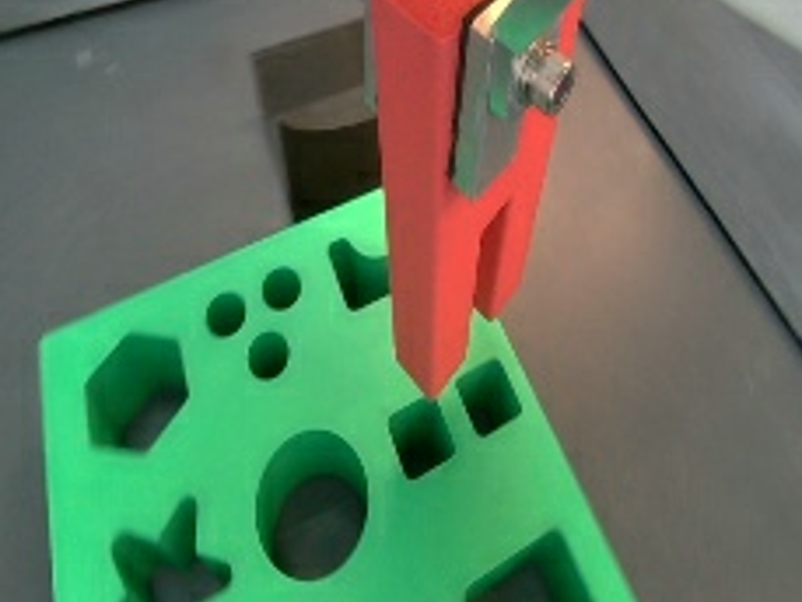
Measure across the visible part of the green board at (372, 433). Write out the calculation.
Real span ≈ 24.9 cm
Endpoints: (47, 433), (551, 433)
Span in pixels = 551 − 47 = 504 px
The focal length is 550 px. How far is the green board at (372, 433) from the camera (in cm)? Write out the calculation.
Depth = focal length × real span / span in pixels = 550 × 24.9 / 504 = 27.2 cm
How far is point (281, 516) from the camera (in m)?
0.298
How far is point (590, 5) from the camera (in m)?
0.503
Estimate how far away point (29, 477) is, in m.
0.303
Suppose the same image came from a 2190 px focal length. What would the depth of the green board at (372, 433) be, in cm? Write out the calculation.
Depth = focal length × real span / span in pixels = 2190 × 24.9 / 504 = 108.2 cm
